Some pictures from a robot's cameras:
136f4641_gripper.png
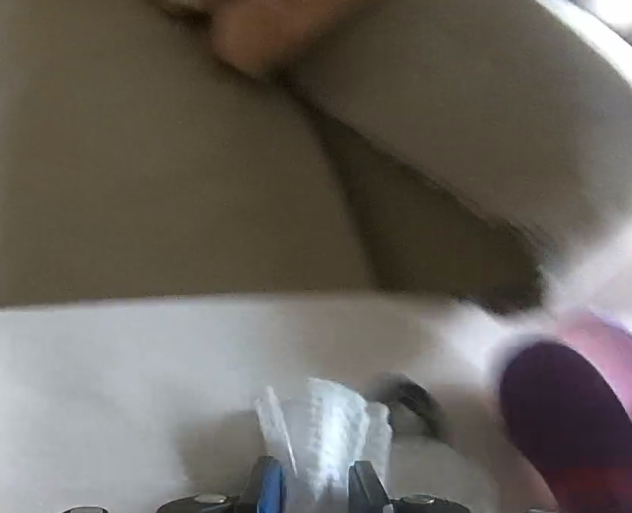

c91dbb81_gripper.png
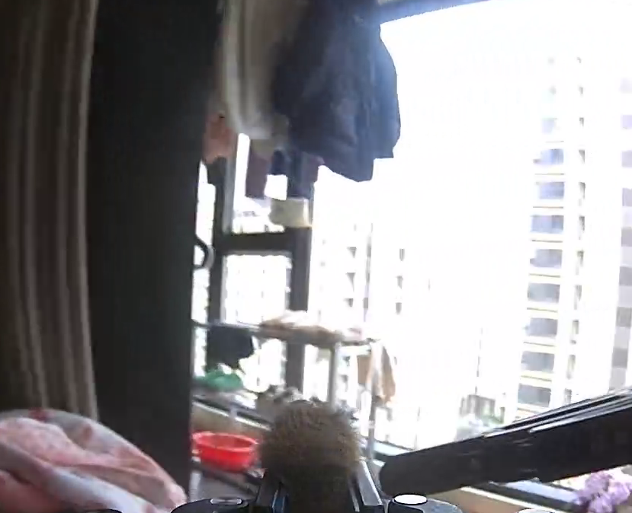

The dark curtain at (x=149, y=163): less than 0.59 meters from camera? No.
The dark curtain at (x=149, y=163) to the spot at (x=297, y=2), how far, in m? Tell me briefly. About 1.309 meters, straight-line.
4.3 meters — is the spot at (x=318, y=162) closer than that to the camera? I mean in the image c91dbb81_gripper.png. Yes.
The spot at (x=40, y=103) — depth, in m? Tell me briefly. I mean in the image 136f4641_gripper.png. It's roughly 0.331 meters from the lens.
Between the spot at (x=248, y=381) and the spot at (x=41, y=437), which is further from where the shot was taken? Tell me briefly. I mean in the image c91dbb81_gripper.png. That's the spot at (x=248, y=381).
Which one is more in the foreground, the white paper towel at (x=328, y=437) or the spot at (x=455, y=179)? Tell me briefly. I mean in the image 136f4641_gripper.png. Closer: the white paper towel at (x=328, y=437)
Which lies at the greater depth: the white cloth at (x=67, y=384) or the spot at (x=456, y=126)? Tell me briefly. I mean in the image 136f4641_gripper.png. The spot at (x=456, y=126) is the more distant one.
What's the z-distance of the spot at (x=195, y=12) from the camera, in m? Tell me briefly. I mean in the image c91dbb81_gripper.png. About 1.180 meters from the camera.
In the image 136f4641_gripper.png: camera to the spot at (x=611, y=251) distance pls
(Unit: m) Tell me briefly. 0.222 meters from the camera.
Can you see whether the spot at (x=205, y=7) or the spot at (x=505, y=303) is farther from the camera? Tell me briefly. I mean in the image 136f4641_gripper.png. The spot at (x=205, y=7), I'd say.
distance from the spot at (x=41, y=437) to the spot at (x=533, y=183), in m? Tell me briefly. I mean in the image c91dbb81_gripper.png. My estimate is 2.298 meters.
